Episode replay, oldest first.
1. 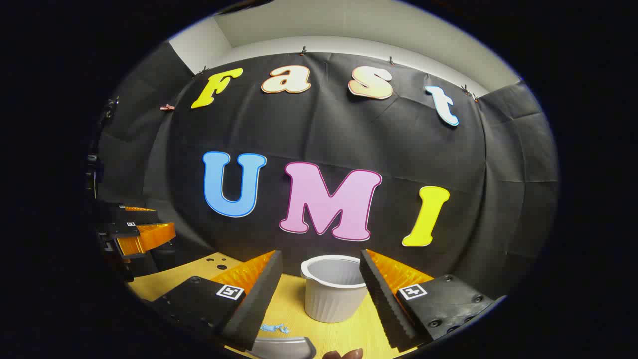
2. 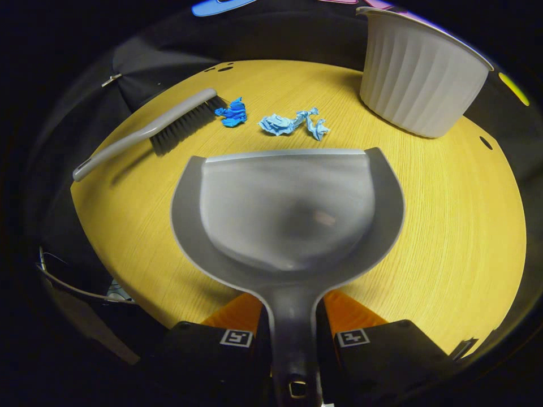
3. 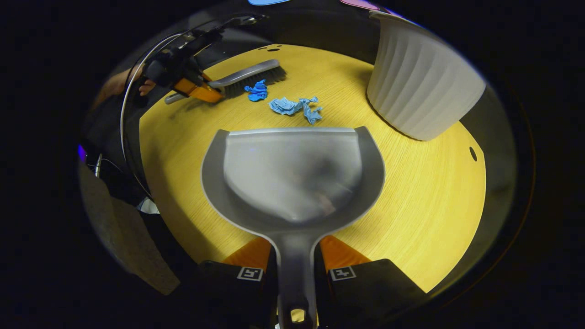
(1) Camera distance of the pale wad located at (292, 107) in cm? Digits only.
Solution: 21.9
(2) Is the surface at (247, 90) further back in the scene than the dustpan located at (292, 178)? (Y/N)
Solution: Y
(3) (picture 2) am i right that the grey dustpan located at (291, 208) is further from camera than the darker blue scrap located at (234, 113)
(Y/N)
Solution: N
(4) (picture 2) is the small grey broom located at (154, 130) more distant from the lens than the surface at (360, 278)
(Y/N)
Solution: Y
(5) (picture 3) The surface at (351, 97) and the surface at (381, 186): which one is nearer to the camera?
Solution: surface at (381, 186)
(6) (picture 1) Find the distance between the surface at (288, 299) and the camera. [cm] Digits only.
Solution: 44.9
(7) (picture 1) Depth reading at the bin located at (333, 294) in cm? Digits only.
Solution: 29.3
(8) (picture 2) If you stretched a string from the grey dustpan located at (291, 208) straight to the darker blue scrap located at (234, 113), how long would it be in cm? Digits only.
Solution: 19.1
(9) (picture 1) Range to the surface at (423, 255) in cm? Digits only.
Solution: 54.1
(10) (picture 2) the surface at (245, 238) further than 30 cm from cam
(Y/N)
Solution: N
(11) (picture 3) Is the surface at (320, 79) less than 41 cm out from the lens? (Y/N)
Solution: Y
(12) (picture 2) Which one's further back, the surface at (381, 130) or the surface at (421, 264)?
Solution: surface at (381, 130)
